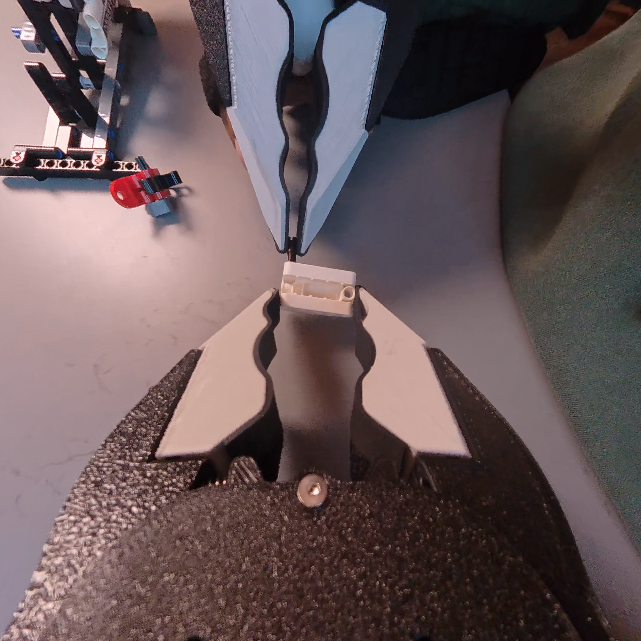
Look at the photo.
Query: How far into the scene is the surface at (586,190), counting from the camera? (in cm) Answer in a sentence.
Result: From the lens, the surface at (586,190) is about 14.2 cm away.
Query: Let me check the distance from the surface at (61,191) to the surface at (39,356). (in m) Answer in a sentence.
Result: The surface at (61,191) and the surface at (39,356) are 0.111 m apart.
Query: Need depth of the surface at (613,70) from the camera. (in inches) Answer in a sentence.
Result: The z-distance from the camera to the surface at (613,70) is 6.6 in.
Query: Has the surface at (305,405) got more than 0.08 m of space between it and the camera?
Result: yes
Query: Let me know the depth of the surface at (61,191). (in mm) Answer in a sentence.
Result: Seen from the camera, the surface at (61,191) lies at a depth of 179 mm.
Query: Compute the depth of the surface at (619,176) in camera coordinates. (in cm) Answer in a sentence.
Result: Seen from the camera, the surface at (619,176) lies at a depth of 12.7 cm.
